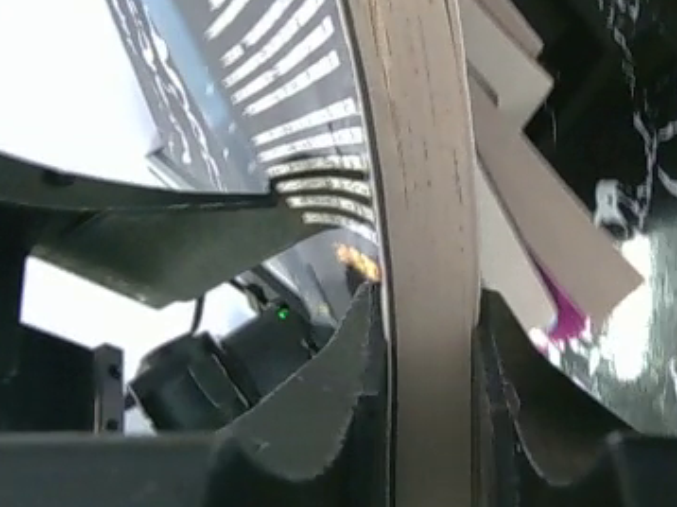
- How far apart, point to point, are point (607, 12) and point (326, 131)?
A: 0.093 m B: 0.059 m
- A
- depth from camera for point (642, 381)
A: 0.293 m B: 0.176 m
- A
- Which has more distance from the camera: point (445, 207) or point (326, 131)?
A: point (326, 131) B: point (445, 207)
- A
- Which is the more faraway one, point (326, 403) or point (607, 12)?
A: point (607, 12) B: point (326, 403)
- A
- Could you check if point (564, 63) is closer to the camera than 0.34 m?
A: Yes B: No
- A
- Let me know the depth of point (48, 231).
A: 0.230 m B: 0.124 m
- A
- How far off is point (48, 231) from point (445, 207)?
A: 0.108 m B: 0.160 m
- B
